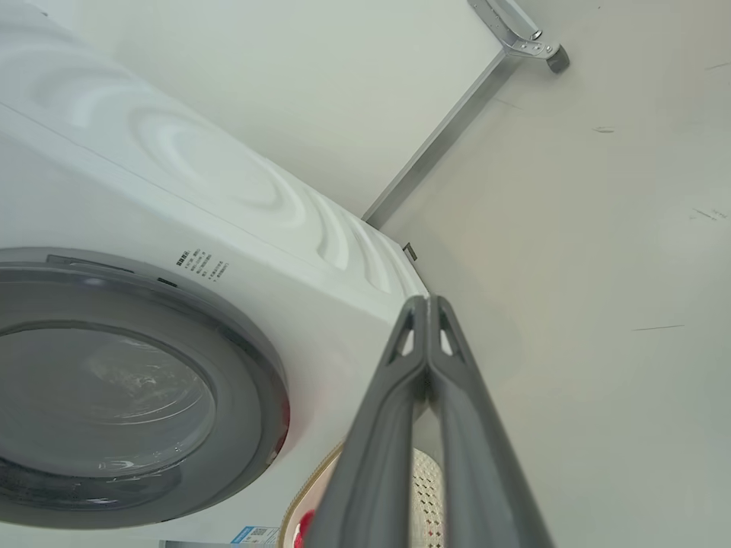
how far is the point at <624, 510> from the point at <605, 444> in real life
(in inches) 2.8
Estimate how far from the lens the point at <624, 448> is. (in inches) 15.7
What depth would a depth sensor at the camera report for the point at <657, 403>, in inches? 15.5
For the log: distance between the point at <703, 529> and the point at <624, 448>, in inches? 4.0
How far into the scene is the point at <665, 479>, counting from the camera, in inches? 13.9
